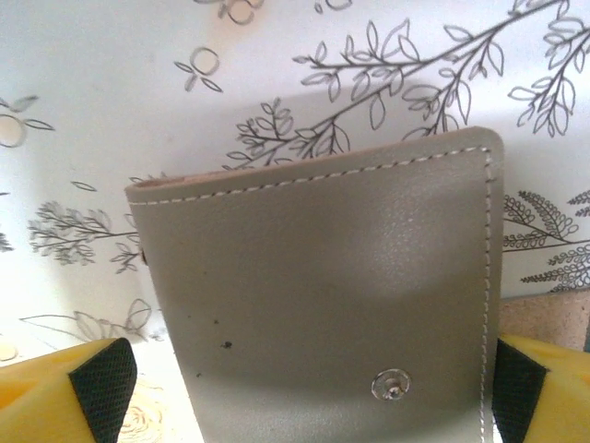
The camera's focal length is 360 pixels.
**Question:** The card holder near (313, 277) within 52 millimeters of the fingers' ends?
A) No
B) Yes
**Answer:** B

